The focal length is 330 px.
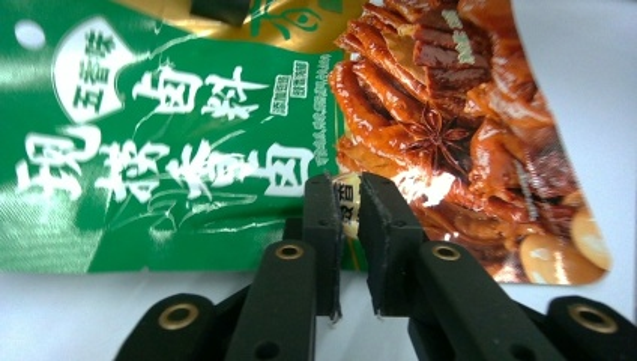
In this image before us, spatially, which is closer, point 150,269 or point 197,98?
point 150,269

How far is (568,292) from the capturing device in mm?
119

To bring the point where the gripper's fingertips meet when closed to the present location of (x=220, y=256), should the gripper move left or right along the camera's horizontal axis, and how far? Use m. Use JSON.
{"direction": "left", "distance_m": 0.044}

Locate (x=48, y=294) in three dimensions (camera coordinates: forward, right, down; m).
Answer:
(0.117, -0.097, 0.041)

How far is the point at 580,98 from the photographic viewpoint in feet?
0.54

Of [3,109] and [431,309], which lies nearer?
[431,309]

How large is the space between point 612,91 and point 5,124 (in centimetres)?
25.7

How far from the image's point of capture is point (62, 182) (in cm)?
10.3

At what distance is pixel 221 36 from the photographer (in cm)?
14.8

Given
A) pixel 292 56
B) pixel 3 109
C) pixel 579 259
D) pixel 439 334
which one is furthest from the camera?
pixel 292 56

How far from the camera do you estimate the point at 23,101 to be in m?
0.10

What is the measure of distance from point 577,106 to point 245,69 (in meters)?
0.16

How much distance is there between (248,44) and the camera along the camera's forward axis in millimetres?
151

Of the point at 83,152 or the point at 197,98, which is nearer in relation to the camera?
the point at 83,152

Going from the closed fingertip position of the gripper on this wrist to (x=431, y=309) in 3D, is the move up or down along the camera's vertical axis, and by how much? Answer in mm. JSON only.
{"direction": "down", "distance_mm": 18}

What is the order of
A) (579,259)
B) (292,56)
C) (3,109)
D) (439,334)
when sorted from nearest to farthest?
(439,334), (3,109), (579,259), (292,56)

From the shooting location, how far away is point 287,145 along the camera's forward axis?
0.432 ft

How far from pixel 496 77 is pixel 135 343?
0.17 m

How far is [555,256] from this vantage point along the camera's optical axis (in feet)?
0.39

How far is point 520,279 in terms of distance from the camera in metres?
0.12

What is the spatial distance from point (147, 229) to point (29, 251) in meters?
0.03

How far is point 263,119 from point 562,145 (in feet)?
0.43

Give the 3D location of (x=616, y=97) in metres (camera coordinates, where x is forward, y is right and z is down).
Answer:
(0.165, 0.152, -0.043)

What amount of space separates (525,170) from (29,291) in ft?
0.64

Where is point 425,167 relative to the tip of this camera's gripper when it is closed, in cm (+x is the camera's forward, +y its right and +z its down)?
(1.7, 3.3, -1.3)

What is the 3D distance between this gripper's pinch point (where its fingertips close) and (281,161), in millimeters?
31

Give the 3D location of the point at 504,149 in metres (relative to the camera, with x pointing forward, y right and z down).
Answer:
(0.136, 0.077, -0.013)
